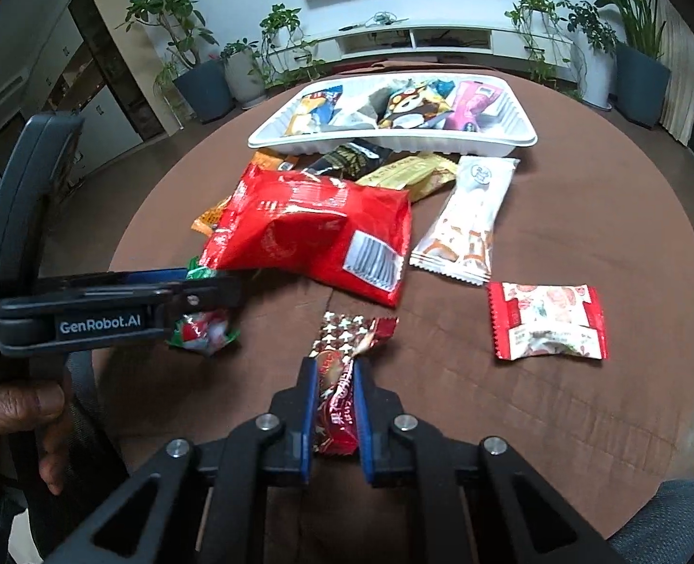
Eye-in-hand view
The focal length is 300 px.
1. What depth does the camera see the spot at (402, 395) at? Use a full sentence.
The spot at (402, 395) lies at roughly 5.4 inches from the camera.
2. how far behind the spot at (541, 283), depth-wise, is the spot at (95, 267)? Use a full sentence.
Subtracting the depth of the spot at (541, 283) from that of the spot at (95, 267) gives 47.7 inches.
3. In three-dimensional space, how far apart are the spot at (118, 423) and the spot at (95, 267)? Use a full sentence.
The real-world distance between the spot at (118, 423) and the spot at (95, 267) is approximately 73.3 inches.
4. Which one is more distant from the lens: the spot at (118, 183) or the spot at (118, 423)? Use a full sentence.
Given the spot at (118, 183) and the spot at (118, 423), the farther one from the lens is the spot at (118, 183).
